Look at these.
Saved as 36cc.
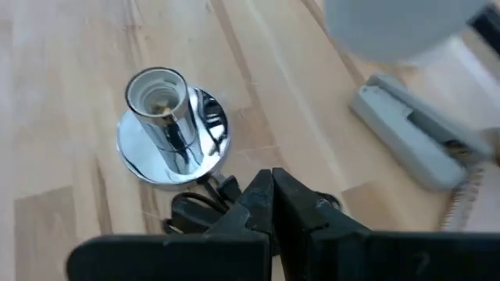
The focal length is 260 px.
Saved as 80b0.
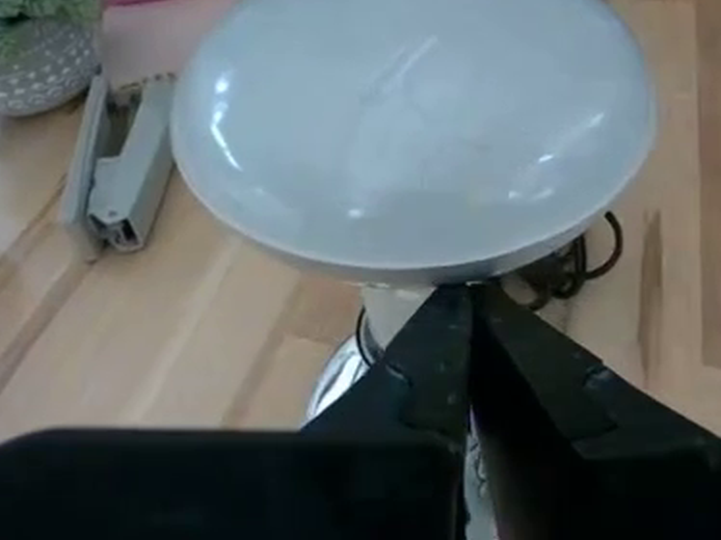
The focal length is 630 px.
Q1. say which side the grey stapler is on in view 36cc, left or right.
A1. right

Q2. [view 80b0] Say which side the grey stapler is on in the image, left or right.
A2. left

